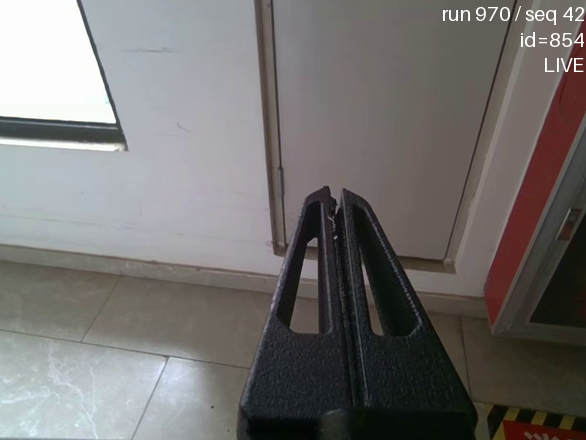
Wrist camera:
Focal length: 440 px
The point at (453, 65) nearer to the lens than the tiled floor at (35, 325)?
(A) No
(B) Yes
B
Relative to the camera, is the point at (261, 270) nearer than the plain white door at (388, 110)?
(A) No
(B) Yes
A
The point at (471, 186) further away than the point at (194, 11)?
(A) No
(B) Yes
B
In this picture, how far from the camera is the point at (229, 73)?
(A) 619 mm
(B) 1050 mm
B
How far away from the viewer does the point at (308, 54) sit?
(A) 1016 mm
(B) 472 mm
A
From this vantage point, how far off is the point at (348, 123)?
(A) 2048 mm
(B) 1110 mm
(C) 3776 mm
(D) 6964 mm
B
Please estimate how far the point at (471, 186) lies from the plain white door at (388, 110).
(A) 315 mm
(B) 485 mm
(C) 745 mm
A
